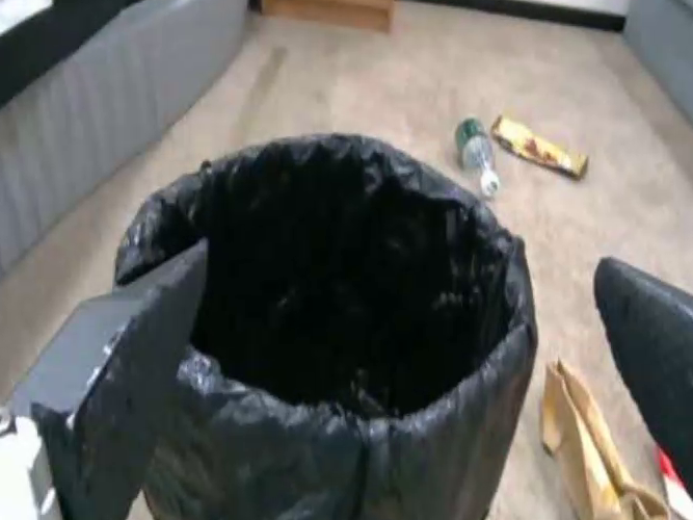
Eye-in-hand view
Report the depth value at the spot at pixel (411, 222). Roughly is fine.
423 mm
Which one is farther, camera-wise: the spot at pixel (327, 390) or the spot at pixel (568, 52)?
The spot at pixel (568, 52)
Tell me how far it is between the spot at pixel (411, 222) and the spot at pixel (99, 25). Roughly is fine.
624 mm
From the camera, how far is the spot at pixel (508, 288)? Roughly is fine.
324 mm
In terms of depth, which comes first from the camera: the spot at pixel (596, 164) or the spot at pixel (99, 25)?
The spot at pixel (99, 25)
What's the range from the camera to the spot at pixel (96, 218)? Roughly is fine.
809 mm
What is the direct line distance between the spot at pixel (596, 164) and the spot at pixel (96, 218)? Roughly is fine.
984 mm
